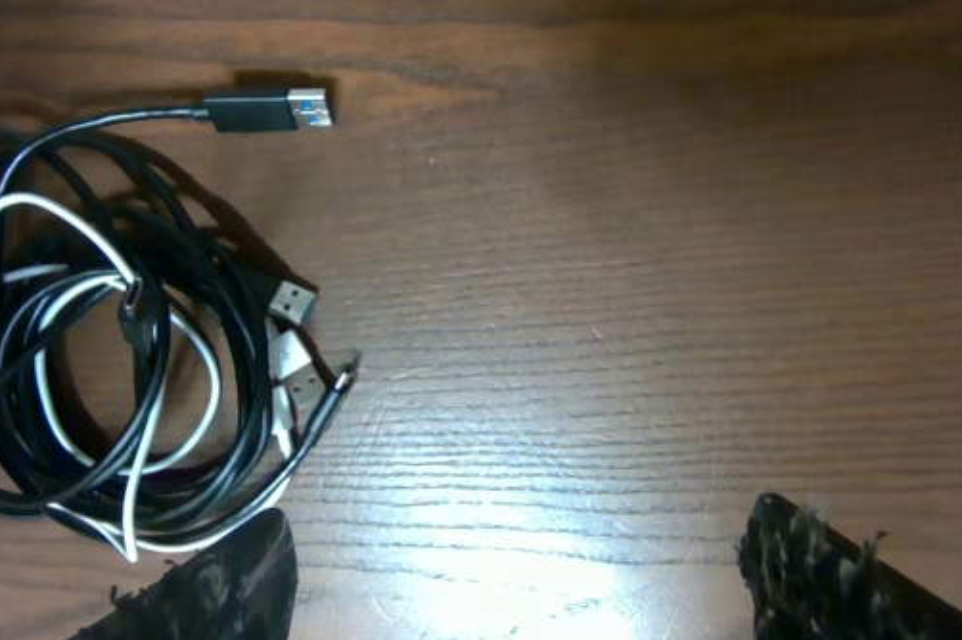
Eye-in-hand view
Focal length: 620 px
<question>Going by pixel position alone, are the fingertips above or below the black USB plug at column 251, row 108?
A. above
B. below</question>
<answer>B.</answer>
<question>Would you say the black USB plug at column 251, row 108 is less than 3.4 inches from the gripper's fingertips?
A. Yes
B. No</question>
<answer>B.</answer>
